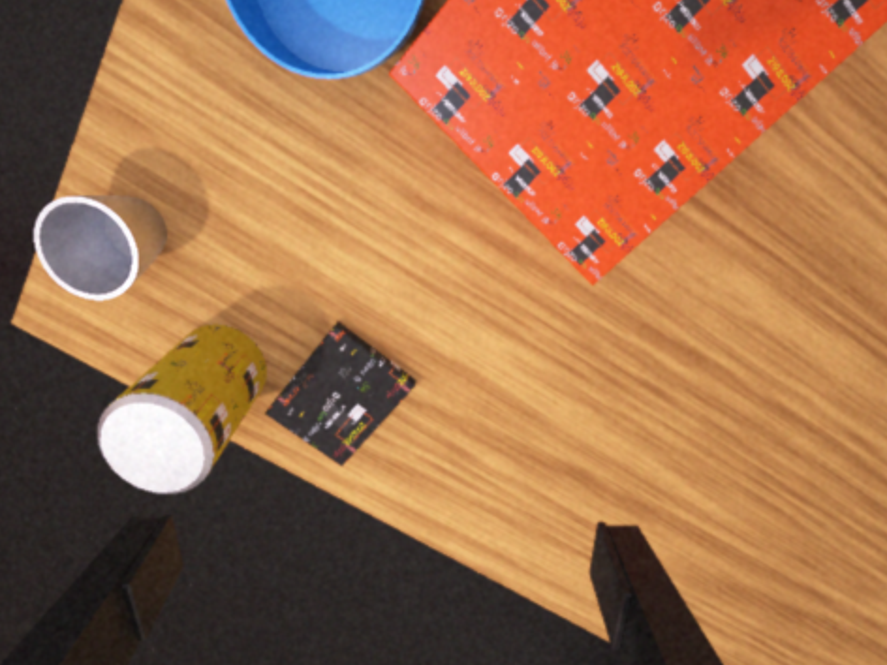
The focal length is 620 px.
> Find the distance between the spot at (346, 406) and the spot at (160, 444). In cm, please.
14.3
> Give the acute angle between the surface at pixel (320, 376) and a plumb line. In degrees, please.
90
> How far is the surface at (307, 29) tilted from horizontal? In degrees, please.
0
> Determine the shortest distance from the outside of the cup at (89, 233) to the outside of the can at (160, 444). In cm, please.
4.6
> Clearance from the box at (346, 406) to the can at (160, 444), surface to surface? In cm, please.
1.2
